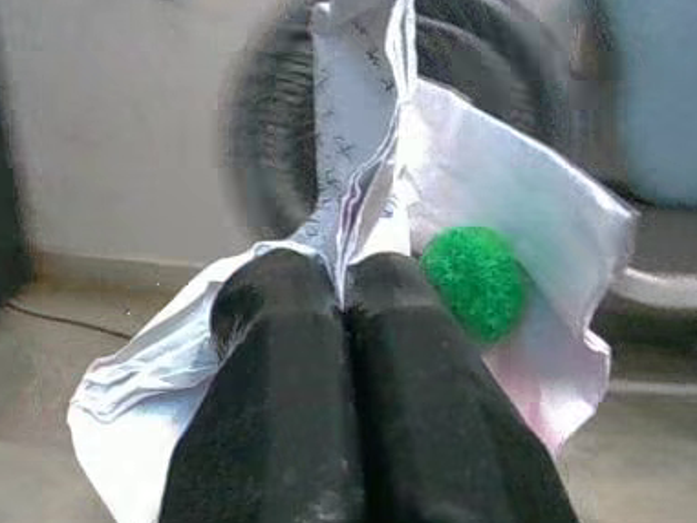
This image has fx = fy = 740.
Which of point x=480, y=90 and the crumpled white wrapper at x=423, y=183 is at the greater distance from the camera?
point x=480, y=90
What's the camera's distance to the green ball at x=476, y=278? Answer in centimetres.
11.8 cm
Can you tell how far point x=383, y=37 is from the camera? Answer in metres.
0.113 m
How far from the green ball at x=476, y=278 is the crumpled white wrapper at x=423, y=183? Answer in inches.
0.8 in
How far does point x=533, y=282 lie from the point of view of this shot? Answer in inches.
4.8 in
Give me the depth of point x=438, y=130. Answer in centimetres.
12.6 cm
